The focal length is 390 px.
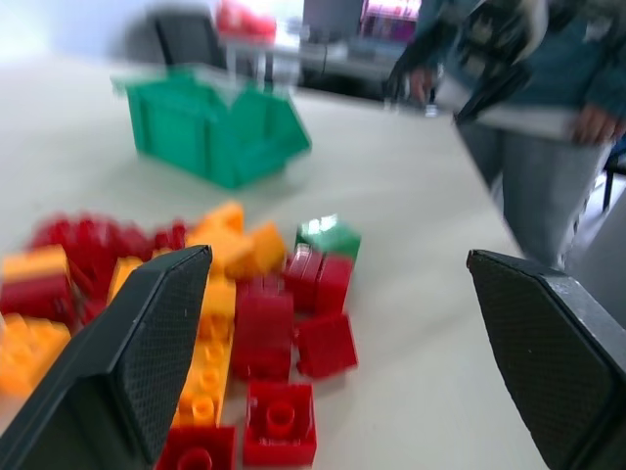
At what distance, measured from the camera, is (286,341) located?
0.20 m

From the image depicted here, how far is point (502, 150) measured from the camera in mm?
884

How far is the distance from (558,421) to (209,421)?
13.3cm

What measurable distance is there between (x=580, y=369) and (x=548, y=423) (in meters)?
0.01

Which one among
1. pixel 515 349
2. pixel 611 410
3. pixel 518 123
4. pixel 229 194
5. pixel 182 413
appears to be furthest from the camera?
pixel 518 123

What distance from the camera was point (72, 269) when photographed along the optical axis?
21.9 cm

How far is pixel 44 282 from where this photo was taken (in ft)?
0.66

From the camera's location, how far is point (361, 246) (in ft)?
1.08

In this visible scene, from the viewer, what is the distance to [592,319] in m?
0.06

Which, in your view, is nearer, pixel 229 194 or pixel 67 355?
pixel 67 355

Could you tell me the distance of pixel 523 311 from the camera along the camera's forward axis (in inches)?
3.03

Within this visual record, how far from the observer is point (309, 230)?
11.02 inches

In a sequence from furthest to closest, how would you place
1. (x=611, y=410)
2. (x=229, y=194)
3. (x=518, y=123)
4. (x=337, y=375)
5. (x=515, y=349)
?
(x=518, y=123), (x=229, y=194), (x=337, y=375), (x=515, y=349), (x=611, y=410)

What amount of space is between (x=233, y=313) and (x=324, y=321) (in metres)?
0.05

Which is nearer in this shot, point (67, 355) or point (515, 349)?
point (67, 355)

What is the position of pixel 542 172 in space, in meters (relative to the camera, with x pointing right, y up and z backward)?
(0.515, 0.142, -0.855)

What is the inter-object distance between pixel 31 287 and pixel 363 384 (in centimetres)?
18.2

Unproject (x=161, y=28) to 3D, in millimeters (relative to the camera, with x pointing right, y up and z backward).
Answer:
(-393, 542, -997)

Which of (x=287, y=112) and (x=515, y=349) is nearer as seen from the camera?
(x=515, y=349)

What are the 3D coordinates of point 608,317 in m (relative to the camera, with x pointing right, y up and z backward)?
(0.051, -0.014, -0.065)

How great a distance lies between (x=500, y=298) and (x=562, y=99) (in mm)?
916

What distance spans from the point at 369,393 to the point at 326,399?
24mm

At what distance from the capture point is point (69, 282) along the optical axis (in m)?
0.21
